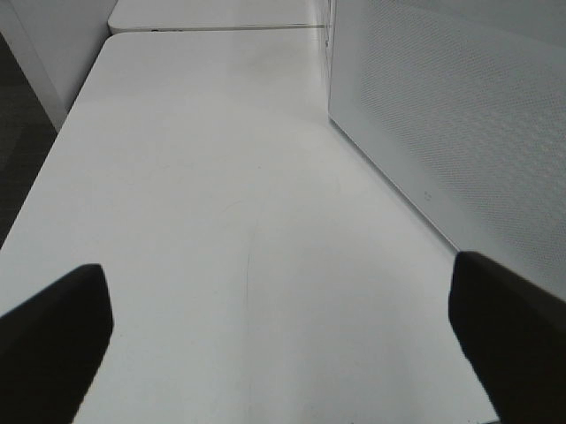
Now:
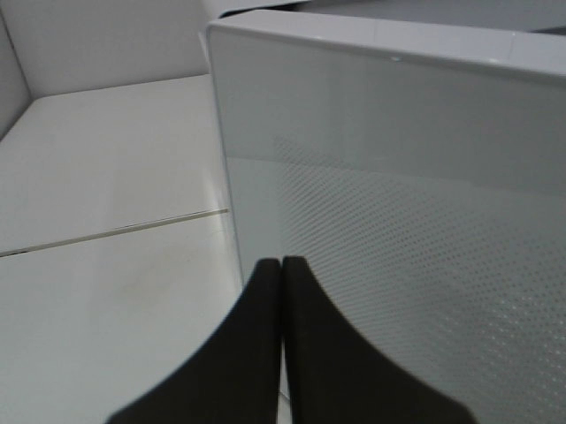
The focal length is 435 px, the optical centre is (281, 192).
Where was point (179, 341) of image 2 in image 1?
[284, 99]
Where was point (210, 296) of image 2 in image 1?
[305, 79]
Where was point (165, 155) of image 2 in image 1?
out of view
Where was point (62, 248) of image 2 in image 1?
[206, 33]
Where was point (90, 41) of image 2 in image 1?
out of view
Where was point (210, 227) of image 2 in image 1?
[309, 36]
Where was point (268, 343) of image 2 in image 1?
on the gripper
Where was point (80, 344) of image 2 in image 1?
[224, 90]
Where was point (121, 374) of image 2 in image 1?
[249, 109]
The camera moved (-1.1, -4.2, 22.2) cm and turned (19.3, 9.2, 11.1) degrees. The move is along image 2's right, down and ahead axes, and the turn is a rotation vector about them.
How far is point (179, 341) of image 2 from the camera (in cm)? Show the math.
In image 1: (284, 99)
Lens distortion: small
Without the rotation = (284, 99) rotated by (-19.3, -9.2, -11.1) degrees = (210, 254)
Disparity in y = 254 − 341 = -87 px
Pixels from centre = 254 − 192 = 62 px
Depth = (focal length × move down − pixels from centre × move ahead) / disparity = (435 × (-4.2) − 62 × 22.2) / (-87) = (-1827 − 1376.4) / (-87) = -3203.4 / (-87) = 36.8 cm
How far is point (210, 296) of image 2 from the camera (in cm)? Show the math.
In image 1: (305, 79)
Lens distortion: small
Without the rotation = (305, 79) rotated by (-19.3, -9.2, -11.1) degrees = (227, 232)
Disparity in y = 232 − 296 = -64 px
Pixels from centre = 232 − 192 = 40 px
Depth = (focal length × move down − pixels from centre × move ahead) / disparity = (435 × (-4.2) − 40 × 22.2) / (-64) = (-1827 − 888) / (-64) = -2715 / (-64) = 42.4 cm
